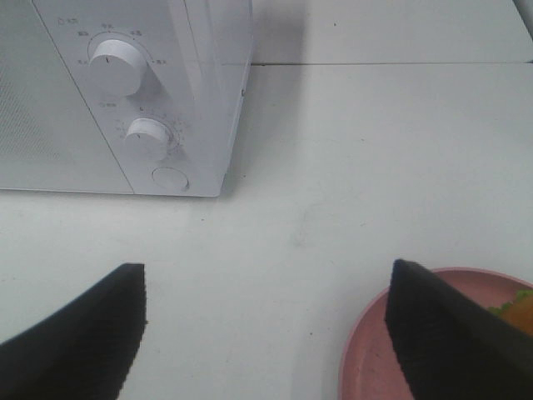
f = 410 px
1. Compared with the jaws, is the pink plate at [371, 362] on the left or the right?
right
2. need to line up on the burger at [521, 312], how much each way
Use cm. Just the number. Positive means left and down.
(-16.5, 10.0)
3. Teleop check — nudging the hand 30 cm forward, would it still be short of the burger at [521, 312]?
No.
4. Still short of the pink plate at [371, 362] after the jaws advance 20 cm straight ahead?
No.
